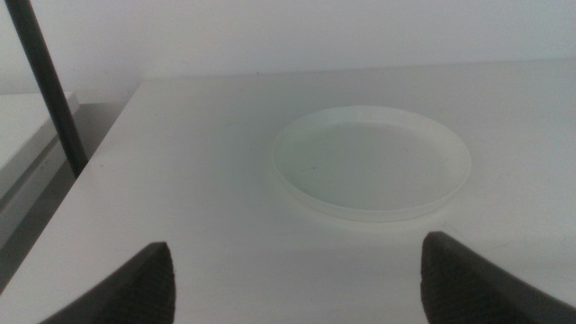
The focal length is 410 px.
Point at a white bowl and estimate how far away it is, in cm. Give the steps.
Location: (373, 162)
Endpoints: (274, 163), (471, 163)
Size in pixels = 471 − 274 = 197 px
True size ≈ 18.4 cm
Distance from the camera = focal length × true size / size in pixels = 410 × 18.4 / 197 = 38.3 cm
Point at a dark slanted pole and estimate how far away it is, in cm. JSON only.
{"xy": [49, 85], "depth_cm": 40.5}
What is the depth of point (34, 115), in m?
0.514
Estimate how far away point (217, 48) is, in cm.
60.5
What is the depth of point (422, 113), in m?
0.497
